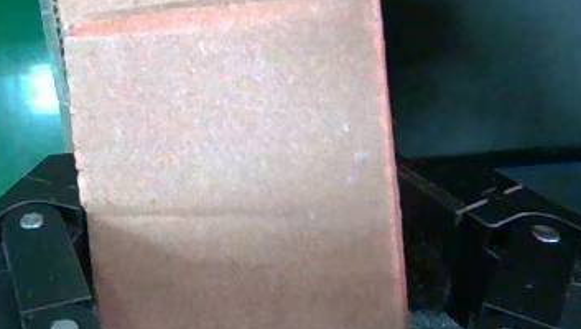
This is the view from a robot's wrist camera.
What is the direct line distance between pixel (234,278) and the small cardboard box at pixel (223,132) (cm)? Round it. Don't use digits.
Three centimetres
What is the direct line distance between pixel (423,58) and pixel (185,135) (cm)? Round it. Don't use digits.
Thirty-one centimetres
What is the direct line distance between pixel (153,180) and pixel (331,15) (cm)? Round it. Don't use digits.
Four centimetres
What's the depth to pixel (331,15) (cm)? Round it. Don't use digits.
Twelve centimetres
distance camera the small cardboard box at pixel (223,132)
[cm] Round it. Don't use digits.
Twelve centimetres
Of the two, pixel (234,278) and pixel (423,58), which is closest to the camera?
Pixel (234,278)
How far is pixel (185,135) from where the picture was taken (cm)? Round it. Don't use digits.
Twelve centimetres
